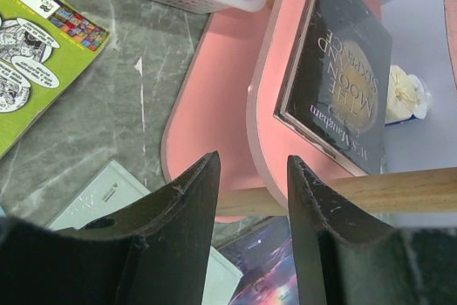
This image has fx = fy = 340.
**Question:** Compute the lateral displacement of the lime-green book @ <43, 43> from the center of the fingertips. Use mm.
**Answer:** Probably 216 mm left.

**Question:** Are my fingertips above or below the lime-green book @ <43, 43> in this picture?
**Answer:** The fingertips appear below the lime-green book @ <43, 43> in the picture.

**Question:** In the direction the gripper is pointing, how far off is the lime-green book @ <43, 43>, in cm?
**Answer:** 18.6 cm from the fingertips.

